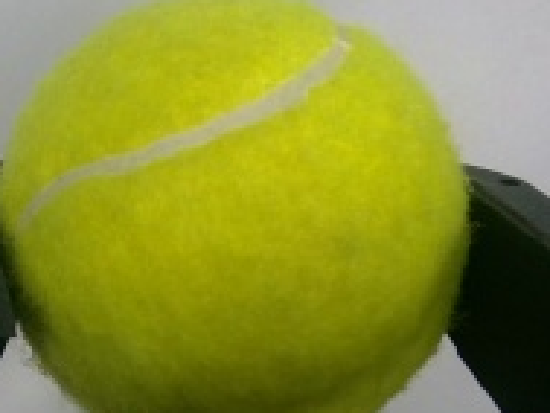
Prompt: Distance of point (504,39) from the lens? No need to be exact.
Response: 23 cm

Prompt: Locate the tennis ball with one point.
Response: (234,225)

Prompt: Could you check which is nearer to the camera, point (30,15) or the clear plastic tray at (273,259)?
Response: I can't spot any clear plastic tray.

